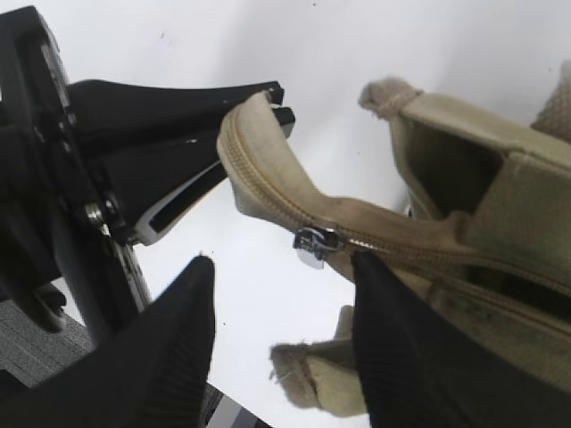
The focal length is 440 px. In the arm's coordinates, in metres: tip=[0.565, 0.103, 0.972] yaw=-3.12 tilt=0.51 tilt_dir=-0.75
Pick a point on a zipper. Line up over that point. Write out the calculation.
Zipper: at (268, 191)
Where the gripper would land: (382, 212)
Offset right in the picture ≈ -0.004 m
Offset up in the picture ≈ 0.027 m
Picture right, in the arm's axes = (cos(yaw), sin(yaw)) = (cos(-3.12), sin(-3.12)) = (-1.000, -0.022)
Picture up, in the arm's axes = (-sin(yaw), cos(yaw)) = (0.022, -1.000)
Move = offset right × picture right + offset up × picture up = -0.004 × (-1.000, -0.022) + 0.027 × (0.022, -1.000) = (0.005, -0.027) m
New position = tip + move = (0.565, 0.103) + (0.005, -0.027) = (0.570, 0.076) m
Distance to move = √(0.005² + (-0.027)²) = 0.027 m
Lined up before moving (within 0.02 m)? 0.027 ≥ 0.02, so no
